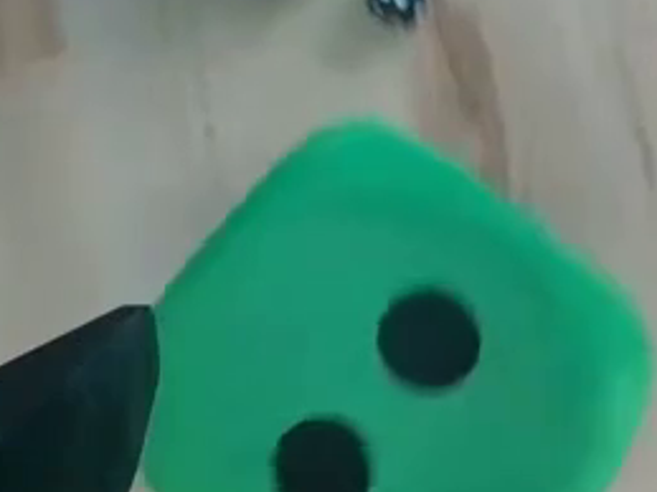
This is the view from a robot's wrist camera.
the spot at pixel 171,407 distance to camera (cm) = 13.9
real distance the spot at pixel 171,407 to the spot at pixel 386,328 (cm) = 3.8
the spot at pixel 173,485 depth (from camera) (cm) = 14.2
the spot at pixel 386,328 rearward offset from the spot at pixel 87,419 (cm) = 4.6
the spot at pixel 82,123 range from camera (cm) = 22.7
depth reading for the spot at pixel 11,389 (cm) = 8.3
